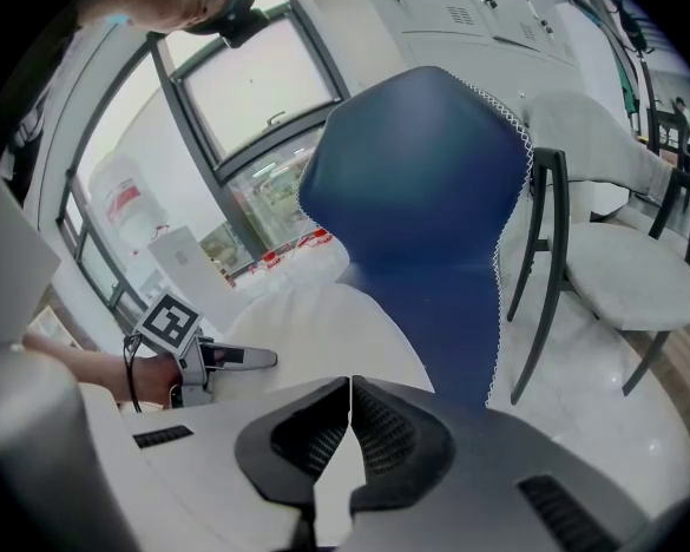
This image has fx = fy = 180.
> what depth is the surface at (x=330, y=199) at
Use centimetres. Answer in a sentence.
The distance between the lens and the surface at (x=330, y=199) is 40.6 cm.
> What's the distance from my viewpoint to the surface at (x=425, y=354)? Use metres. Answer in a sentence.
The distance between the lens and the surface at (x=425, y=354) is 0.226 m.
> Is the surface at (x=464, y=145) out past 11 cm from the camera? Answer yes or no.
Yes
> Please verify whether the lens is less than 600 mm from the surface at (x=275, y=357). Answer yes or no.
Yes
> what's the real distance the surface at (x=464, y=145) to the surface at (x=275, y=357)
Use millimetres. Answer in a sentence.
The distance separating the surface at (x=464, y=145) and the surface at (x=275, y=357) is roughly 438 mm.
